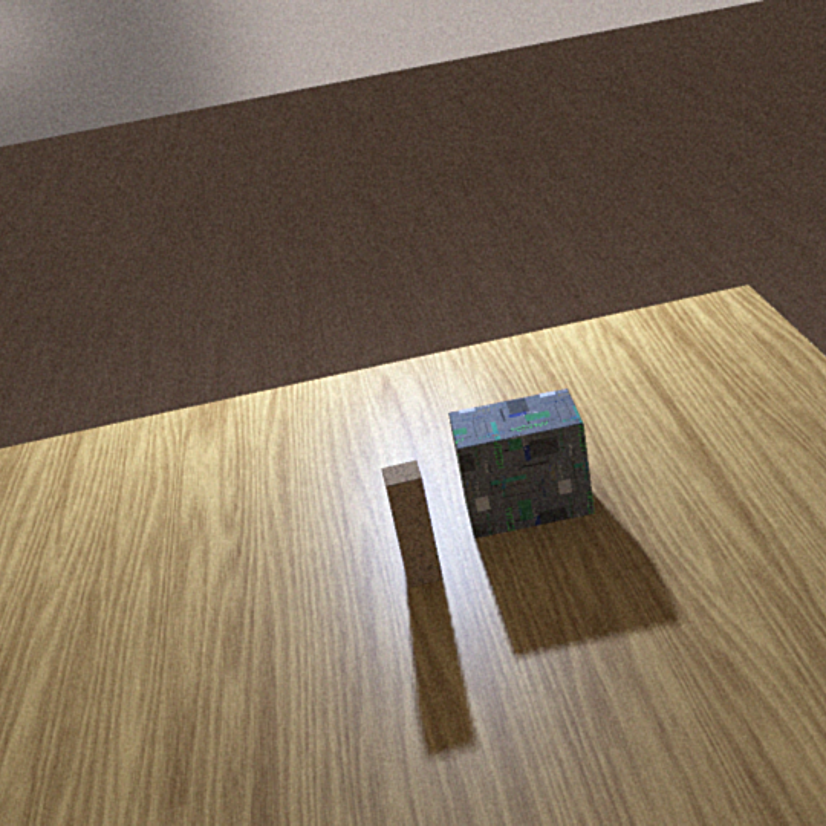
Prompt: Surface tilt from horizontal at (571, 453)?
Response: 90 deg

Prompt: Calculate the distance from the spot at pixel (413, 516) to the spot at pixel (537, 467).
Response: 0.09 m

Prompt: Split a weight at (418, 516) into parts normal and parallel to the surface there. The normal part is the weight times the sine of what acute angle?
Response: 0 deg

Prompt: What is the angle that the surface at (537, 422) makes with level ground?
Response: 0 deg

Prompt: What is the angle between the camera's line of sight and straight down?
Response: 61 deg

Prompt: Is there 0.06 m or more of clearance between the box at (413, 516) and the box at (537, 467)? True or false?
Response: False

